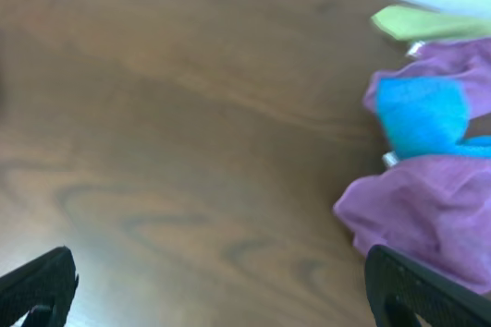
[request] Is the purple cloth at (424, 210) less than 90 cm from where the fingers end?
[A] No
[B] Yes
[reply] [B]
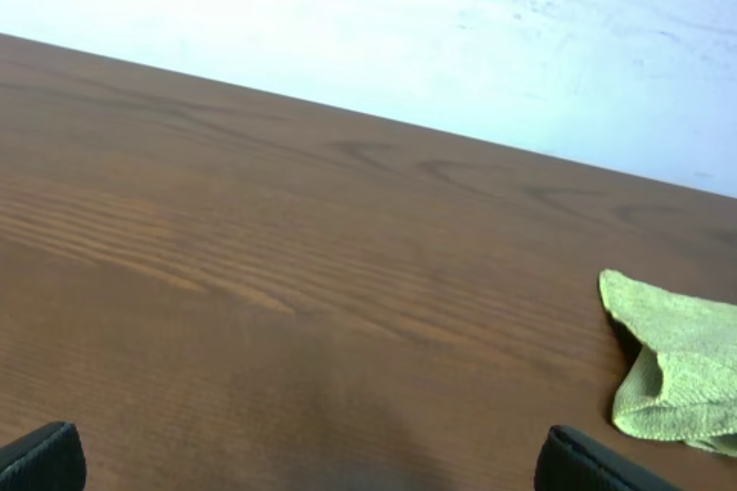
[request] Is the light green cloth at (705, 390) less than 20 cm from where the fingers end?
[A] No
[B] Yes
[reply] [A]
